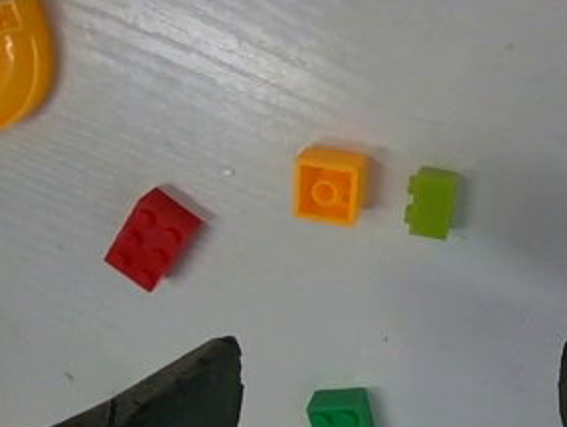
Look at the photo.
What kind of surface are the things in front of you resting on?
They are on a pale grey-white surface with faint streaks and a few specks.

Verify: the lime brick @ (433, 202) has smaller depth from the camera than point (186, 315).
yes

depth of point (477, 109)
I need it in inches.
~7.2 in

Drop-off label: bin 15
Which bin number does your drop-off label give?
Bin 15

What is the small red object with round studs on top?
A toy building brick

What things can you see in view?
Red, orange, lime and green toy bricks, a rounded yellow-orange plastic object, and dark gripper fingers

